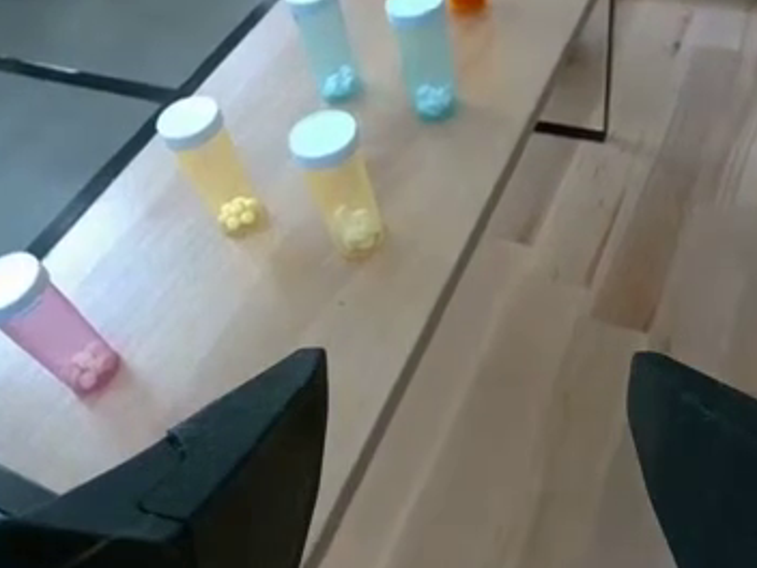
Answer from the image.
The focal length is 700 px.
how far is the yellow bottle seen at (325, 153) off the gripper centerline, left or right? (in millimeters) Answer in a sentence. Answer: Compared with the fingertips, the yellow bottle seen at (325, 153) sits off to the side by 48mm left.
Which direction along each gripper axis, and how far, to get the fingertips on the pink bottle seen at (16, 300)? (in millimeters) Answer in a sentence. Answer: In the tool frame, the offset from the fingertips to the pink bottle seen at (16, 300) is 153mm left, 37mm down and 123mm forward.
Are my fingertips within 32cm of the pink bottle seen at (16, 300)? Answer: yes
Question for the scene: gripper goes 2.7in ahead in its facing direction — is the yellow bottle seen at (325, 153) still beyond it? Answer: yes
